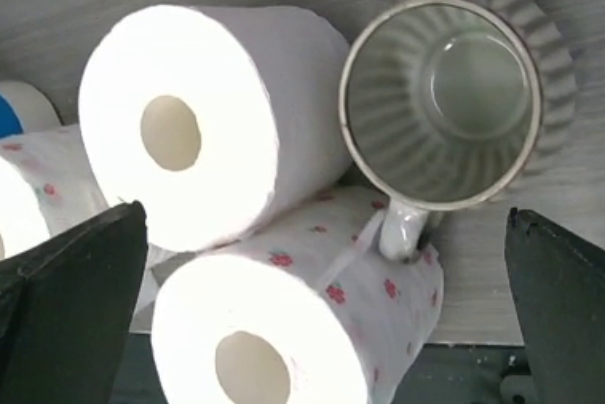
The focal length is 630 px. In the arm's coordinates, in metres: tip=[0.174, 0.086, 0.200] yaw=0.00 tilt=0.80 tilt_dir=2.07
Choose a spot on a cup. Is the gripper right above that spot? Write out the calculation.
Cup: at (455, 95)
Going straight down, the gripper lands at: (491, 118)
Error right in the picture ≈ -0.018 m
Error up in the picture ≈ 0.011 m
Picture right, in the arm's axes = (cos(yaw), sin(yaw)) = (cos(0.00), sin(0.00)) = (1.000, 0.000)
Picture up, in the arm's axes = (-sin(yaw), cos(yaw)) = (0.000, 1.000)
Move = error right × picture right + error up × picture up = -0.018 × (1.000, 0.000) + 0.011 × (0.000, 1.000) = (-0.018, 0.011) m
New position = tip + move = (0.174, 0.086) + (-0.018, 0.011) = (0.156, 0.097) m
Distance to move = √((-0.018)² + 0.011²) = 0.021 m
Lined up (within 0.02 m)? 0.021 ≥ 0.02, so no
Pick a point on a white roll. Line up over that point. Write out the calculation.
White roll: at (289, 334)
Going straight down, the gripper lands at: (491, 118)
Error right in the picture ≈ -0.053 m
Error up in the picture ≈ -0.078 m
Picture right, in the arm's axes = (cos(yaw), sin(yaw)) = (cos(0.00), sin(0.00)) = (1.000, 0.000)
Picture up, in the arm's axes = (-sin(yaw), cos(yaw)) = (0.000, 1.000)
Move = error right × picture right + error up × picture up = -0.053 × (1.000, 0.000) + (-0.078) × (0.000, 1.000) = (-0.053, -0.078) m
New position = tip + move = (0.174, 0.086) + (-0.053, -0.078) = (0.121, 0.008) m
Distance to move = √((-0.053)² + (-0.078)²) = 0.094 m
Lined up before moving (within 0.02 m)? 0.094 ≥ 0.02, so no
